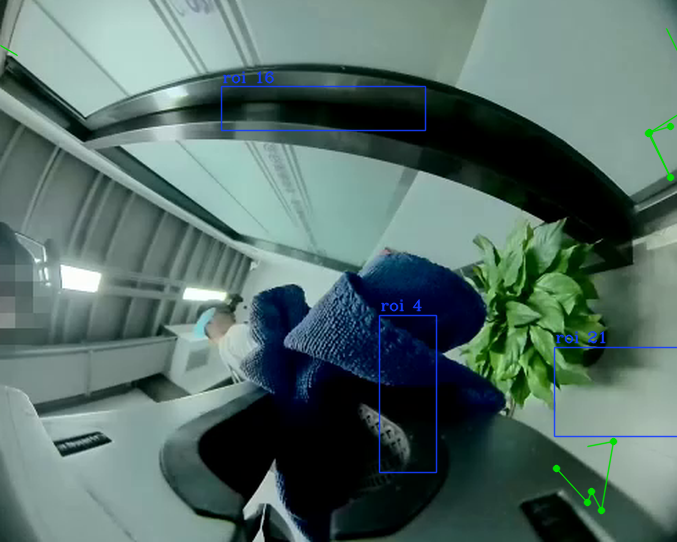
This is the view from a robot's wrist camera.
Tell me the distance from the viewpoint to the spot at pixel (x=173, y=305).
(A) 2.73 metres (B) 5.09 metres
(A)
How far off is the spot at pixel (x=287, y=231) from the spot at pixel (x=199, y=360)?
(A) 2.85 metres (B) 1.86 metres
(A)
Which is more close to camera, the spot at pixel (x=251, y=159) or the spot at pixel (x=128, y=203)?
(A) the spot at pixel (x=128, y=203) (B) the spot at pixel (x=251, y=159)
(B)
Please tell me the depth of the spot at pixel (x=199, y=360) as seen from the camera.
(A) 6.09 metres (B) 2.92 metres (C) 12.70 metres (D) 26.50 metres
(B)
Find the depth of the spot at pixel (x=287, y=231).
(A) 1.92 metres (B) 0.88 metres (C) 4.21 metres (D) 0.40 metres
(A)
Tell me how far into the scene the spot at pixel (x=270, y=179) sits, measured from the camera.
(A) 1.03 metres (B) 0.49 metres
(A)
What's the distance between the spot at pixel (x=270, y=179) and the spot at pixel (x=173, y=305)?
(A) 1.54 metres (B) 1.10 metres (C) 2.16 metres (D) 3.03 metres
(D)
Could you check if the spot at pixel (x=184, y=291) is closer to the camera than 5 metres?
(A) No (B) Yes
(B)
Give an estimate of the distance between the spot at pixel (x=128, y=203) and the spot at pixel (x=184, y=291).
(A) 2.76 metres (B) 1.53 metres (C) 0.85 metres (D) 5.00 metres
(B)
